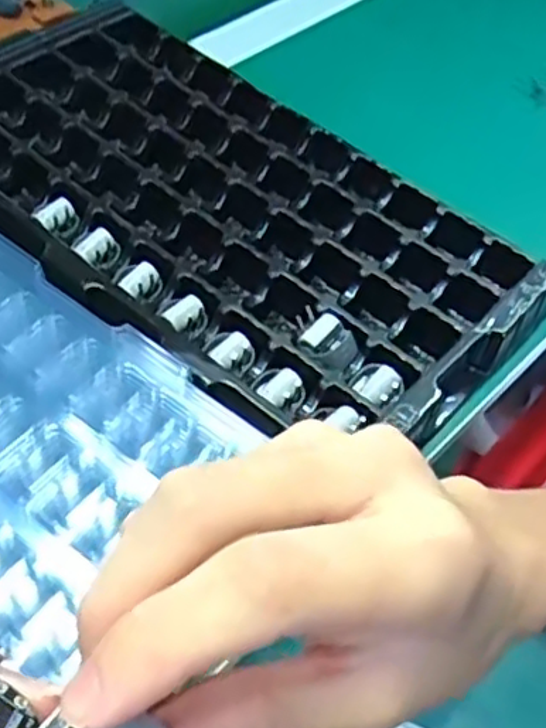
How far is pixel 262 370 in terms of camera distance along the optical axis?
0.39 m

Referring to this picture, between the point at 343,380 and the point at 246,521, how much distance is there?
0.779 feet

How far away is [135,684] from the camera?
13.5 cm

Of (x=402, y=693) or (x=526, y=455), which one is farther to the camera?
(x=526, y=455)

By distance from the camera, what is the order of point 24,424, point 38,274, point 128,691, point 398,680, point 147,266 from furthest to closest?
1. point 147,266
2. point 38,274
3. point 24,424
4. point 398,680
5. point 128,691

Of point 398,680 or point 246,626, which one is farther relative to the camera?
point 398,680

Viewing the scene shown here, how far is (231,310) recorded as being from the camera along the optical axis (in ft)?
1.32

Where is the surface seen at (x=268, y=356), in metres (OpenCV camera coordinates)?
(-0.003, -0.003, 0.391)

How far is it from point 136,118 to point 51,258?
0.14 metres

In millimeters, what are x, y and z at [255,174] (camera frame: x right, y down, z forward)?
(-11, -116, 499)

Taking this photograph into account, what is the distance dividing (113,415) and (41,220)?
5.90 inches

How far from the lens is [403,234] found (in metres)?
0.46

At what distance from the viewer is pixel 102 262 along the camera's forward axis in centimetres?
42.6

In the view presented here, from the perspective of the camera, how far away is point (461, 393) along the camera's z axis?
43.3 cm

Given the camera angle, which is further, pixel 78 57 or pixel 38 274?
pixel 78 57

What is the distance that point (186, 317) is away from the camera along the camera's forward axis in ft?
1.30

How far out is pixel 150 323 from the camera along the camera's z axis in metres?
0.39

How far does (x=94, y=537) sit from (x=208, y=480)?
0.520 feet

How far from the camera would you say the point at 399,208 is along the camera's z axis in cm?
48.4

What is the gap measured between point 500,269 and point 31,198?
0.28m

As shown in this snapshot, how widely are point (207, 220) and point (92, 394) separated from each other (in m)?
0.15

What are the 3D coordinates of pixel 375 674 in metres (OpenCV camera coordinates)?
(0.023, 0.070, 0.172)

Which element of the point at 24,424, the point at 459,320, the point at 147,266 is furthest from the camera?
the point at 459,320
